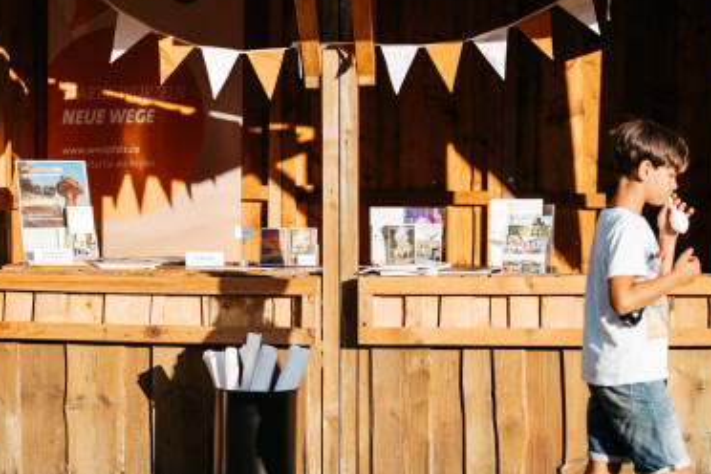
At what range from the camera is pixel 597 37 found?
25.5ft

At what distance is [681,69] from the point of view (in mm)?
7778

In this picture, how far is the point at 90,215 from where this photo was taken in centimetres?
721

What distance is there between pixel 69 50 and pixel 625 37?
10.8 feet

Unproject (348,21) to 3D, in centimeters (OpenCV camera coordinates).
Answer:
(-3, -108, 654)

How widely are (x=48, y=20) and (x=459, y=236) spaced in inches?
108

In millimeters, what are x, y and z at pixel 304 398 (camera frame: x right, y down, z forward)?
(-248, 789, 6430)

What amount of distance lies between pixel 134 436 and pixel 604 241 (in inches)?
114

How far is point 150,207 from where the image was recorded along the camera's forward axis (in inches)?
299

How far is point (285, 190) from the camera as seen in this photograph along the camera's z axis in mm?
7676

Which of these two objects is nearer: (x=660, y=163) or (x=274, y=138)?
(x=660, y=163)

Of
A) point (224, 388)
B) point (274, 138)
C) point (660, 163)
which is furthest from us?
point (274, 138)

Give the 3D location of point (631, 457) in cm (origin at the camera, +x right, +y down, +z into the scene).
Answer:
(100, 80, 475)

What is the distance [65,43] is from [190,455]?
2544 millimetres

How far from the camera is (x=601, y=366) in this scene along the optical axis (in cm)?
467

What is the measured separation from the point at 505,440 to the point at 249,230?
1765 millimetres

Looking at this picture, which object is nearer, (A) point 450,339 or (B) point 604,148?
(A) point 450,339

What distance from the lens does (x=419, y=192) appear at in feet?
26.0

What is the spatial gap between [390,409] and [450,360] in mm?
381

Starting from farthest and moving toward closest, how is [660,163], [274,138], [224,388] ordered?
[274,138] > [224,388] > [660,163]

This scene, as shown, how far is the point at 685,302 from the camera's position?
6332 millimetres

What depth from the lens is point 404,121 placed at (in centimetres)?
793

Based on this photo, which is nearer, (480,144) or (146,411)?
(146,411)
